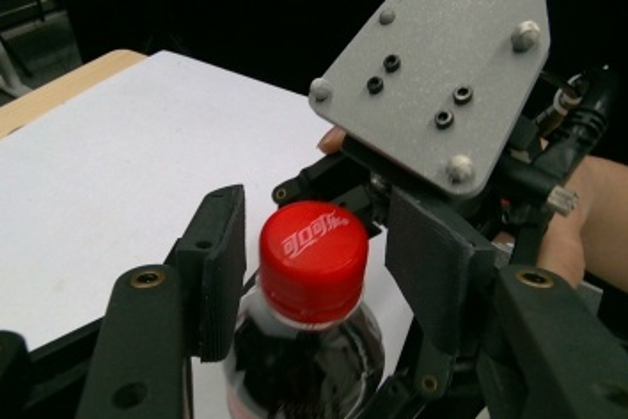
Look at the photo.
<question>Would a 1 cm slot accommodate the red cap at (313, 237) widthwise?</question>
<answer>no</answer>
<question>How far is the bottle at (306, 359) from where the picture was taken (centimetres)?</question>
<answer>Roughly 12.6 cm.</answer>
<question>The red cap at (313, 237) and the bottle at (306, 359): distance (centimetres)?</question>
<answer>Close to 4.5 cm.</answer>
